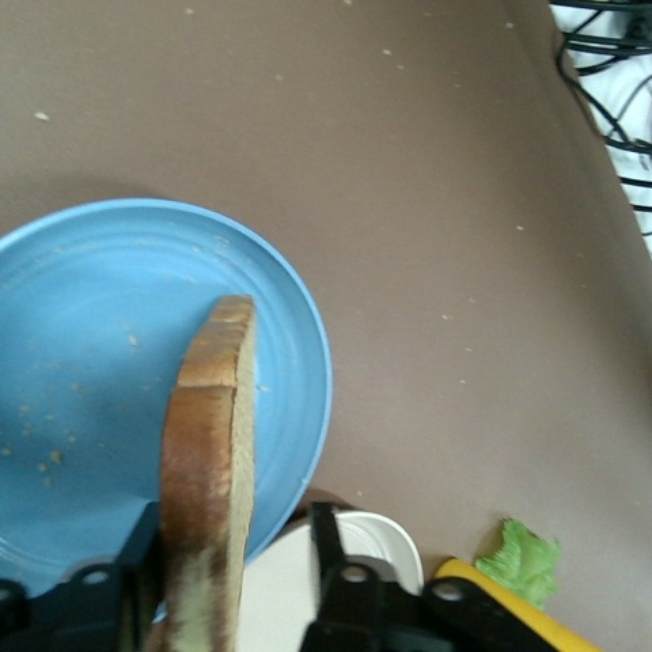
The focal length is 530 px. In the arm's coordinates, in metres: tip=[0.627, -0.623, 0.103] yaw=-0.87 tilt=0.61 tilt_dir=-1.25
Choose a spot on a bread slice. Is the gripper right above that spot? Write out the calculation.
Bread slice: at (207, 462)
Where the gripper would land: (134, 415)
Gap right in the picture ≈ -0.019 m (as if seen from straight overhead; perspective puts the point's pixel right of the landing spot)
Gap up in the picture ≈ 0.041 m (as if seen from straight overhead; perspective puts the point's pixel below the landing spot)
Picture right, in the arm's axes = (cos(yaw), sin(yaw)) = (cos(-0.87), sin(-0.87)) = (0.645, -0.764)
Picture up, in the arm's axes = (-sin(yaw), cos(yaw)) = (0.764, 0.645)
Move = gap right × picture right + gap up × picture up = -0.019 × (0.645, -0.764) + 0.041 × (0.764, 0.645) = (0.019, 0.041) m
New position = tip + move = (0.627, -0.623) + (0.019, 0.041) = (0.646, -0.582) m
Distance to move = √(0.019² + 0.041²) = 0.045 m
Lined up (within 0.02 m)? 0.045 ≥ 0.02, so no
